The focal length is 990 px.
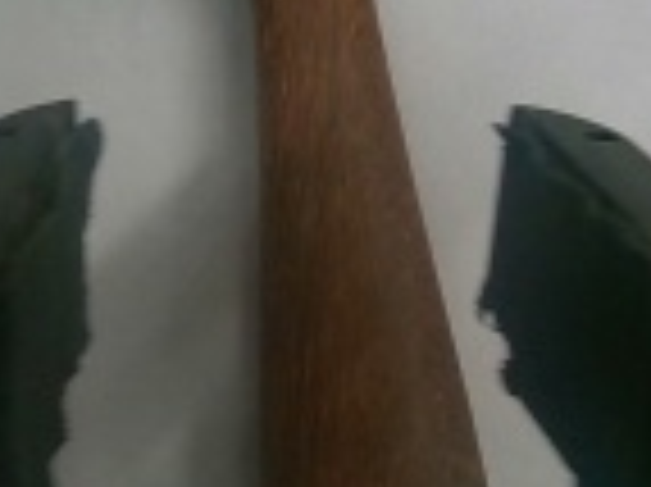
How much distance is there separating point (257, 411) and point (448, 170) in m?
0.05

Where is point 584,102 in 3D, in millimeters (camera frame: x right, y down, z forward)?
(40, -22, 158)

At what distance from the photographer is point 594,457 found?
90mm

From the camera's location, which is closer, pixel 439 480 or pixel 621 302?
pixel 621 302

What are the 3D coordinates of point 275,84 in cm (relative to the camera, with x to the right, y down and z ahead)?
(-0.7, -2.2, 13.2)

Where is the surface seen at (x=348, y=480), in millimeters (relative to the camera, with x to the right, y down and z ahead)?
(2, 29, 127)

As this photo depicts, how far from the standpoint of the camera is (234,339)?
14.7cm

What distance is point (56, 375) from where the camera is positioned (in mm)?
87

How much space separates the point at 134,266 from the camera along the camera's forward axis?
0.14 m

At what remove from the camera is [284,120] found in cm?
13.1

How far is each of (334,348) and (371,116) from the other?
30 mm

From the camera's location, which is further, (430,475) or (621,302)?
(430,475)

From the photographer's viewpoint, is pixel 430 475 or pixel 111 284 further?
pixel 111 284

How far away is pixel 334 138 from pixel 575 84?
0.05 metres

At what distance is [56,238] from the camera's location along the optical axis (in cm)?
8.5

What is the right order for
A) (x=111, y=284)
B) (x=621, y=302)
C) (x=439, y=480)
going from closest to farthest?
1. (x=621, y=302)
2. (x=439, y=480)
3. (x=111, y=284)

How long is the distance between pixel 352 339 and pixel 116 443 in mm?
41

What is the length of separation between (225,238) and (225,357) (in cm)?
1.7

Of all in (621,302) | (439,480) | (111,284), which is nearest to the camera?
(621,302)

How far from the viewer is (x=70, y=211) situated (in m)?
0.09

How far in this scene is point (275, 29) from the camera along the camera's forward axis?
0.13 metres

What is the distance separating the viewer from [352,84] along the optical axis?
131 millimetres
